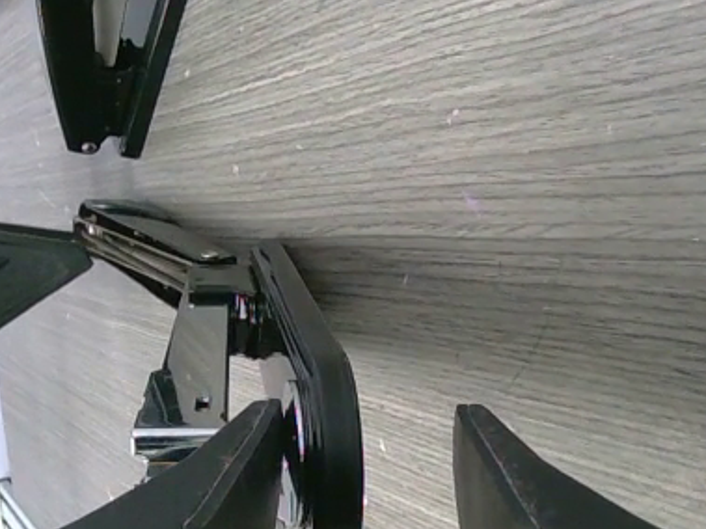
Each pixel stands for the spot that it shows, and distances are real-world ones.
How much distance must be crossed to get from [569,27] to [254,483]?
0.116 metres

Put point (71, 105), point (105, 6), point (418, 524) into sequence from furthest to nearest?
point (71, 105) > point (105, 6) > point (418, 524)

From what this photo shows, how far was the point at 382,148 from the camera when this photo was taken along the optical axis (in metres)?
0.214

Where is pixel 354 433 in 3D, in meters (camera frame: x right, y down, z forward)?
(0.000, 0.031, 0.133)

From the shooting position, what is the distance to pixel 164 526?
0.268 ft

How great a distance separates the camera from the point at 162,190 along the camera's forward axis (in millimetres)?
343

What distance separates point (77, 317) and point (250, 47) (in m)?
0.273

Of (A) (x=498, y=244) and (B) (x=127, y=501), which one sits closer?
(B) (x=127, y=501)

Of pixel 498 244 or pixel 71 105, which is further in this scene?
pixel 71 105

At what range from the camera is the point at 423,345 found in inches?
8.16

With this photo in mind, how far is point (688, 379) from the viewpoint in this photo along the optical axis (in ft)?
0.471

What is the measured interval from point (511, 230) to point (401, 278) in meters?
0.045

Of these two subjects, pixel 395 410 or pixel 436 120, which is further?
pixel 395 410

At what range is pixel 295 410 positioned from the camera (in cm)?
14.7

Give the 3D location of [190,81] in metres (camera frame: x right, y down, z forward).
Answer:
(-0.066, -0.074, 0.308)

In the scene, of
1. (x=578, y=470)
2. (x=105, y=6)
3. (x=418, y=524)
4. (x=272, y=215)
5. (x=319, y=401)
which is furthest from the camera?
(x=105, y=6)

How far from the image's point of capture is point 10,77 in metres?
0.534

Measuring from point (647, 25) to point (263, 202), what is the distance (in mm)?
157

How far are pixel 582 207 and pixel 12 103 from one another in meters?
0.490

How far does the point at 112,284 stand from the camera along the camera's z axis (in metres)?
0.413

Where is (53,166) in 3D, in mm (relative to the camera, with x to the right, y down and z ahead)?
(-191, -62, 478)

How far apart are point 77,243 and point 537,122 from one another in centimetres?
24.5

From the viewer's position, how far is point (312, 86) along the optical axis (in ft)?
0.784
